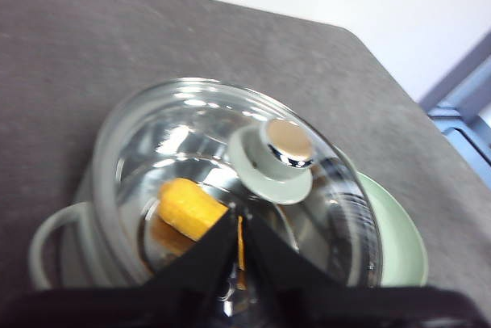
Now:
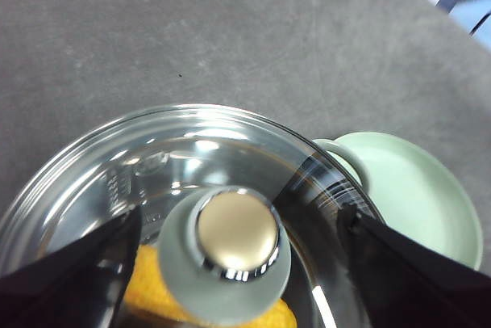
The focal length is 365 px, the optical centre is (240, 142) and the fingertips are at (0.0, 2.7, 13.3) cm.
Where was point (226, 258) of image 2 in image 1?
[281, 150]
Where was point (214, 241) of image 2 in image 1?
[274, 140]
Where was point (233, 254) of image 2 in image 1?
[285, 151]
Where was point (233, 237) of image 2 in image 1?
[286, 143]
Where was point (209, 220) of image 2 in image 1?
[273, 130]
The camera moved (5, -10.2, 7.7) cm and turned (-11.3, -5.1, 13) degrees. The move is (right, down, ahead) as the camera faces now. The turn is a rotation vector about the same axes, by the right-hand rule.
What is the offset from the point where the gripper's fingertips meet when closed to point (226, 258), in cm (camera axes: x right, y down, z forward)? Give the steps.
Same point in image 1: (281, 150)
Lens distortion: small
Corrected for the turn = (281, 150) rotated by (11.3, 5.1, -13) degrees = (308, 64)
Disparity in y = 64 - 258 = -194 px
Pixels from centre = 64 - 142 = -78 px
Depth = (focal length × move down - pixels from centre × move ahead) / disparity = (365 × (-10.2) - (-78) × 7.7) / (-194) = (-3723 - (-600.6)) / (-194) = -3122.4 / (-194) = 16.1 cm
Right of the camera = (x - centre x) × depth / focal length = (226 - 240) × 16.1 / 365 = -0.6 cm
Down from the camera = (y - centre y) × depth / focal length = (258 - 142) × 16.1 / 365 = 5.1 cm
From the fingertips = (right, down, depth) - fingertips = (-0.6, 5.1, 16.1) - (0.0, 2.7, 13.3) = (-0.6, 2.4, 2.8) cm
Would the fingertips close on that exact spot? no
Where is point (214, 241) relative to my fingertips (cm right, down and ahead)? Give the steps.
Same point in image 1: (274, 140)
Lens distortion: small
Corrected for the turn = (274, 140) rotated by (11.3, 5.1, -13) degrees = (298, 55)
Disparity in y = 55 - 241 = -186 px
Pixels from centre = 55 - 142 = -87 px
Depth = (focal length × move down - pixels from centre × move ahead) / disparity = (365 × (-10.2) - (-87) × 7.7) / (-186) = (-3723 - (-669.9)) / (-186) = -3053.1 / (-186) = 16.4 cm
Right of the camera = (x - centre x) × depth / focal length = (214 - 240) × 16.4 / 365 = -1.2 cm
Down from the camera = (y - centre y) × depth / focal length = (241 - 142) × 16.4 / 365 = 4.4 cm
From the fingertips = (right, down, depth) - fingertips = (-1.2, 4.4, 16.4) - (0.0, 2.7, 13.3) = (-1.2, 1.7, 3.1) cm
Would the fingertips close on that exact spot? no
